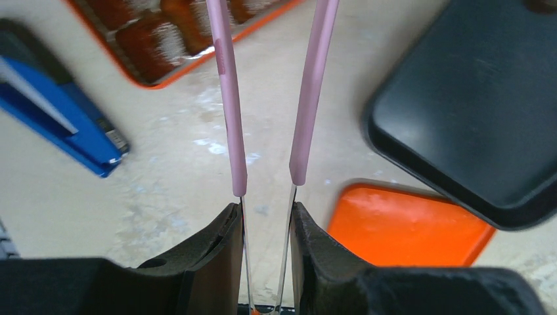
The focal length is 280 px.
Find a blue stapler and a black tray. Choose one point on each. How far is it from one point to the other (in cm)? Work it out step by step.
Blue stapler: at (43, 98), depth ≈ 25.1 cm
Black tray: at (461, 113), depth ≈ 26.8 cm
Difference across the image ≈ 38.6 cm
Depth difference = 26.8 - 25.1 = 1.7 cm
Distance = √(difference across the image² + depth difference²) = √(38.6² + 1.7²) = 38.6 cm
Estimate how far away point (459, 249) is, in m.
0.345
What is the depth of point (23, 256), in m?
0.398
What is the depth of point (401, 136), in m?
0.281
